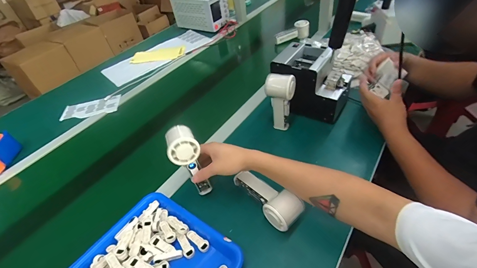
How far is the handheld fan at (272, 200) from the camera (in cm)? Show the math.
Endpoints: (239, 172), (296, 220)
True size ≈ 14.6 cm
Size in the image = √((296 - 239)² + (220 - 172)²) = 75 px
Focal length ≈ 250 px
Distance = focal length × true size / size in the image = 250 × 14.6 / 75 = 48.7 cm
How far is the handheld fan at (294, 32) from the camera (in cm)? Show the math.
Endpoints: (274, 35), (309, 28)
True size ≈ 14.4 cm
Size in the image = √((309 - 274)² + (35 - 28)²) = 36 px
Distance = focal length × true size / size in the image = 250 × 14.4 / 36 = 100.0 cm
